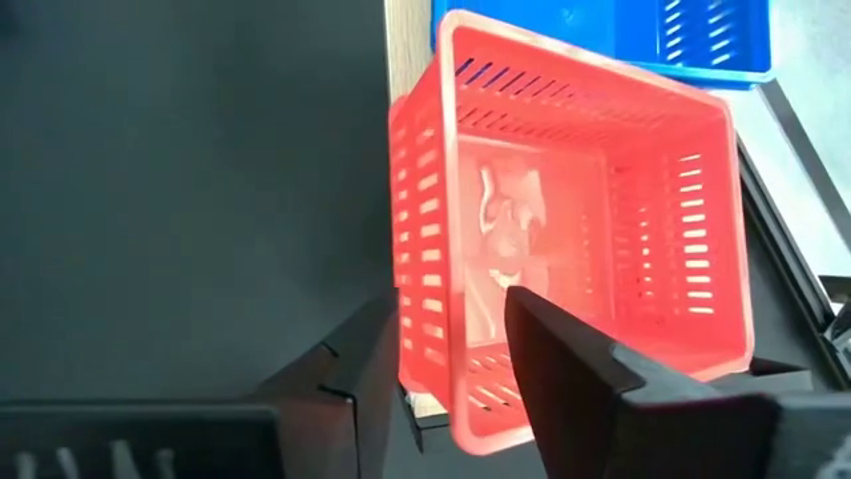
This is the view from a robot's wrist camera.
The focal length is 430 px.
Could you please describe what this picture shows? A dark gripper is positioned at the near side of a red plastic basket with slotted sides, with part of a blue plastic container behind it and a dark surface to the left.
The red basket at (585,240) sideways from the fingers: how far? Right: 0.08m
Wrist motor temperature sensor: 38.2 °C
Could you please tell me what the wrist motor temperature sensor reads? The wrist motor temperature sensor reads 38.2 °C.
How far does the TCP still need to travel forward to reach the level of the red basket at (585,240)? 0.13m
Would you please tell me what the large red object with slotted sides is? It is a plastic basket.
